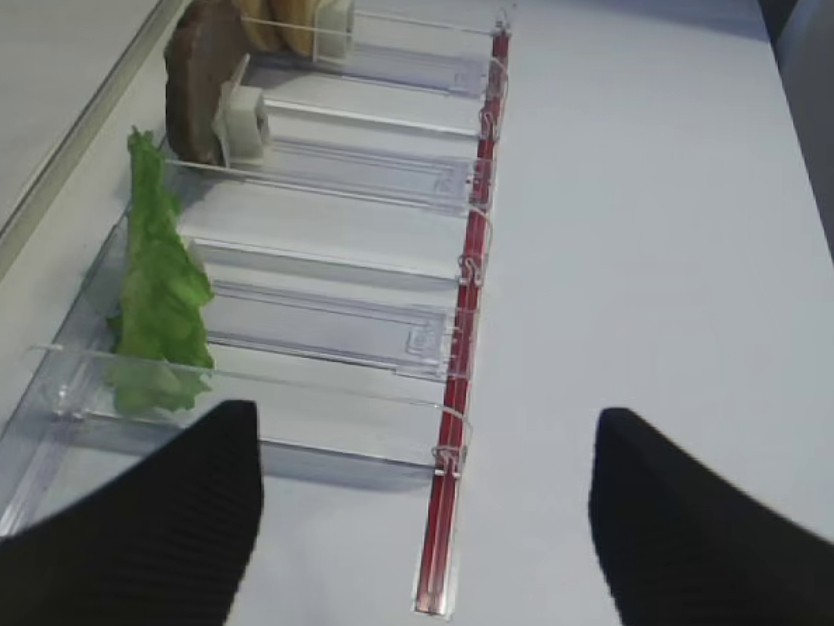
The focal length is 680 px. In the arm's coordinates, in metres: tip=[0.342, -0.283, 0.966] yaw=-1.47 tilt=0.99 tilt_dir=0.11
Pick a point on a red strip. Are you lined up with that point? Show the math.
Red strip: pixel (442, 500)
Going straight down, the gripper lands at: (431, 623)
Error right in the picture ≈ 0.005 m
Error up in the picture ≈ 0.047 m
Picture right, in the arm's axes = (cos(yaw), sin(yaw)) = (cos(-1.47), sin(-1.47)) = (0.101, -0.995)
Picture up, in the arm's axes = (-sin(yaw), cos(yaw)) = (0.995, 0.101)
Move = error right · picture right + error up · picture up = 0.005 · (0.101, -0.995) + 0.047 · (0.995, 0.101) = (0.047, 0.000) m
New position = tip + move = (0.342, -0.283) + (0.047, 0.000) = (0.389, -0.283) m
Distance to move = √(0.047² + 0.000²) = 0.047 m
Lined up (within 0.02 m)? 0.047 ≥ 0.02, so no
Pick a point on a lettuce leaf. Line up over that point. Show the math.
Lettuce leaf: pixel (159, 326)
Going straight down, the gripper lands at: (431, 623)
Error right in the picture ≈ -0.107 m
Error up in the picture ≈ 0.095 m
Picture right, in the arm's axes = (cos(yaw), sin(yaw)) = (cos(-1.47), sin(-1.47)) = (0.101, -0.995)
Picture up, in the arm's axes = (-sin(yaw), cos(yaw)) = (0.995, 0.101)
Move = error right · picture right + error up · picture up = -0.107 · (0.101, -0.995) + 0.095 · (0.995, 0.101) = (0.084, 0.116) m
New position = tip + move = (0.342, -0.283) + (0.084, 0.116) = (0.426, -0.167) m
Distance to move = √(0.084² + 0.116²) = 0.143 m
Lined up to begin with (within 0.02 m)? 0.143 ≥ 0.02, so no
